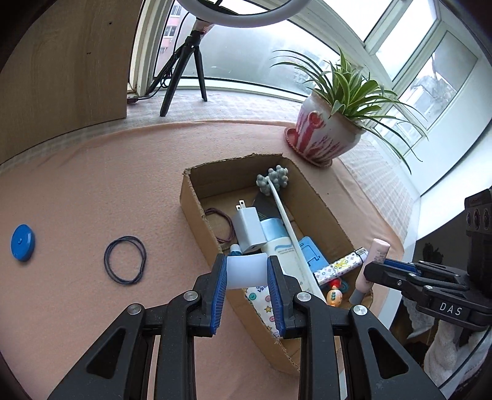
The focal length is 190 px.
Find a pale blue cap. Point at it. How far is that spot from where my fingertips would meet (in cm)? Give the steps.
Where the fingertips would meet: pixel (246, 259), depth ≈ 13.1 cm
Pale blue cap: pixel (276, 235), depth ≈ 22.7 cm
Forward = object depth - fingertip depth = 22.7 - 13.1 = 9.6 cm
Right of the fingertips ≈ 3.6 cm
Down from the fingertips ≈ -0.4 cm
Total distance = √(forward² + right² + down²) = √(9.6² + 3.6² + (-0.4)²) = 10.3 cm
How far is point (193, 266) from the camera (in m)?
0.206
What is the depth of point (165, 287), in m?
0.180
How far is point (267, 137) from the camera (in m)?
0.412
